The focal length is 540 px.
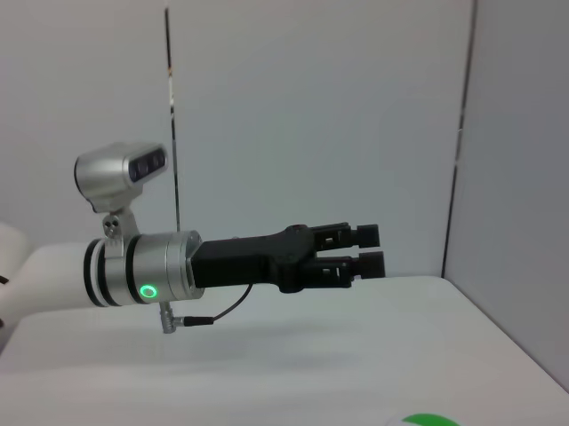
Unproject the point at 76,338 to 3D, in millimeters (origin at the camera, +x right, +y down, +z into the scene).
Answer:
(-249, 145, 632)

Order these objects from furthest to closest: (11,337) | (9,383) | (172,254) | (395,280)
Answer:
(395,280), (11,337), (9,383), (172,254)

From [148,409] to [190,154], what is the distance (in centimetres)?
33.3

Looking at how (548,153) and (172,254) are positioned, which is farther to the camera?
(548,153)

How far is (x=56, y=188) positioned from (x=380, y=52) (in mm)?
458

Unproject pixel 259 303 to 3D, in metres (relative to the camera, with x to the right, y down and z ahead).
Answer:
(-0.043, 0.121, 0.733)

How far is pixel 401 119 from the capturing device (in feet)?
2.462

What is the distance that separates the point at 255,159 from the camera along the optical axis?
73.6 cm

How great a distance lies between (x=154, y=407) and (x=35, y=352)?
0.173 meters

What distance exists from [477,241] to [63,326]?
54.7 centimetres

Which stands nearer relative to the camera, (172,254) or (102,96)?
(172,254)

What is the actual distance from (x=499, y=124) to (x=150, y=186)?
46.0 centimetres

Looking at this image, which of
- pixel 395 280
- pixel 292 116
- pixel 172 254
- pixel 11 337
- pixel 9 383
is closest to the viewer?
pixel 172 254

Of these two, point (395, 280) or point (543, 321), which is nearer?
point (543, 321)

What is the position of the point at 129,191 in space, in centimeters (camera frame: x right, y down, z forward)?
(-12.6, -1.8, 42.3)

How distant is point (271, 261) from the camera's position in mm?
426

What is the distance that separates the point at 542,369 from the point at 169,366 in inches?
16.41

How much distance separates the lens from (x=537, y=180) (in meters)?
0.615

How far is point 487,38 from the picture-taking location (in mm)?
707

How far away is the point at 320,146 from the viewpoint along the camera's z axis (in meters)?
0.745

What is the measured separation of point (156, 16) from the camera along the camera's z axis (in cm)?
65.6

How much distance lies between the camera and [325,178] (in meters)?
0.763

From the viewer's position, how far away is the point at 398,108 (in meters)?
0.745
